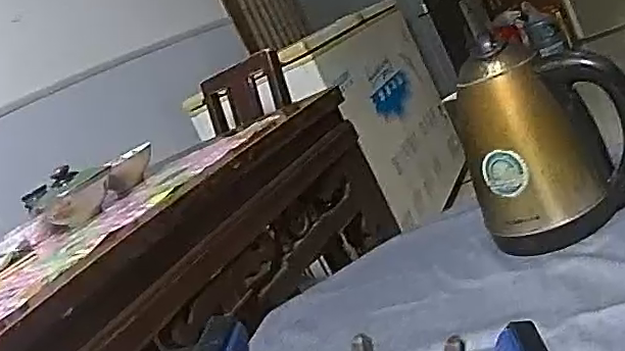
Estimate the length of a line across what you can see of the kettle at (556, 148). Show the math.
Physical size ≈ 20.8 cm
Edges: (525, 46), (584, 236)
Size in pixels = sqrt((584 - 525)^2 + (236 - 46)^2) = 199 px
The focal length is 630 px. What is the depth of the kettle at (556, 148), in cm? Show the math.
Depth = focal length * physical size / size in pixels = 630 * 20.8 / 199 = 65.8 cm
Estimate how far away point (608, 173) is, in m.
0.635
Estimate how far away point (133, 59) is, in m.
2.151
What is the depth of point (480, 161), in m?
0.658
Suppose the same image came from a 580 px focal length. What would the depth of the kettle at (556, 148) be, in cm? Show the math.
Depth = focal length * physical size / size in pixels = 580 * 20.8 / 199 = 60.6 cm
